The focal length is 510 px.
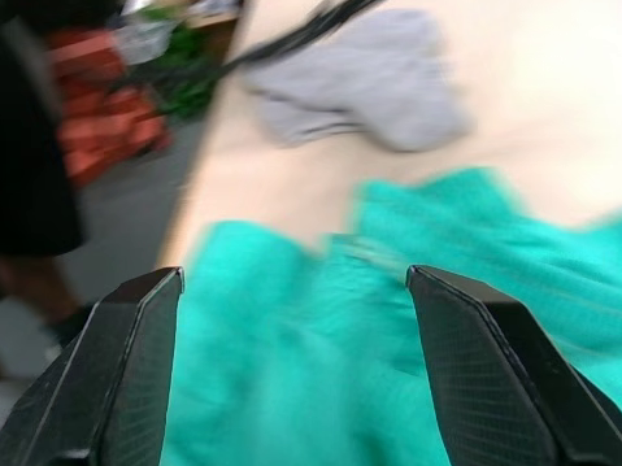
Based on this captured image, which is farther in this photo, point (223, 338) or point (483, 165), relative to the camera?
point (483, 165)

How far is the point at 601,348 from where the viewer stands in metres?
0.20

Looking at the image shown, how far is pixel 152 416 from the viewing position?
0.07m

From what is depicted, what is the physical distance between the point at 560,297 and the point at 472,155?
0.12 m

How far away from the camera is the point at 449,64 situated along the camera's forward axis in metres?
0.38

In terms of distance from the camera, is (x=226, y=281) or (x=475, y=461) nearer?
(x=475, y=461)

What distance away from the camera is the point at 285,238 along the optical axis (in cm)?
25.1

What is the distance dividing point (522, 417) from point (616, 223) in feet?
0.70

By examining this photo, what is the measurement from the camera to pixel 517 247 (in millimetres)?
227

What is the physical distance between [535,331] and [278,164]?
260 millimetres

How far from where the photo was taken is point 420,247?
0.23 metres

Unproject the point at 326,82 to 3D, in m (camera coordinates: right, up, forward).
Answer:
(0.011, 0.111, 0.375)

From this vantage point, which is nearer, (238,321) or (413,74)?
(238,321)

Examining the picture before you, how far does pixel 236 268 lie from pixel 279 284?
2.2 centimetres

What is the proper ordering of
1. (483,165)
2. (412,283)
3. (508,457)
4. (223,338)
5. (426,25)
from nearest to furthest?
1. (508,457)
2. (412,283)
3. (223,338)
4. (483,165)
5. (426,25)

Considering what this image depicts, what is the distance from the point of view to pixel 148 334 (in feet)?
0.24

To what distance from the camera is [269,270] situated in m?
0.23

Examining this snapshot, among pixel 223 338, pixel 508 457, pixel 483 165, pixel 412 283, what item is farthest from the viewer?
pixel 483 165

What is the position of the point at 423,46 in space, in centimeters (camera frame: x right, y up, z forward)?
(8.8, 14.7, 40.3)

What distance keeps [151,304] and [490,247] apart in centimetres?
18.3

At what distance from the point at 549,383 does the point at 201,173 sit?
290mm

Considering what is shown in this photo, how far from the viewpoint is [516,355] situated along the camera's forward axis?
0.222 ft

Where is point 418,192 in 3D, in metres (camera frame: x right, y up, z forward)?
(0.054, 0.021, 0.264)
